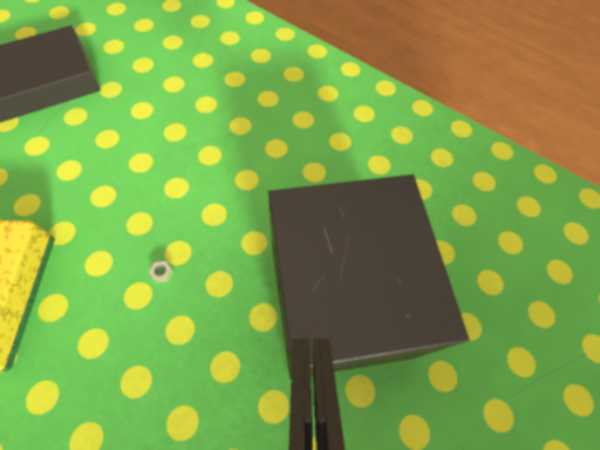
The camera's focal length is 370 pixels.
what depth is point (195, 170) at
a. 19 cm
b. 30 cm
b. 30 cm
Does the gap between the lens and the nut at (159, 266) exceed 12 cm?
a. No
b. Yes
b. Yes
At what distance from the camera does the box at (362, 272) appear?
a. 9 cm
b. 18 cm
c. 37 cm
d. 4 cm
b. 18 cm
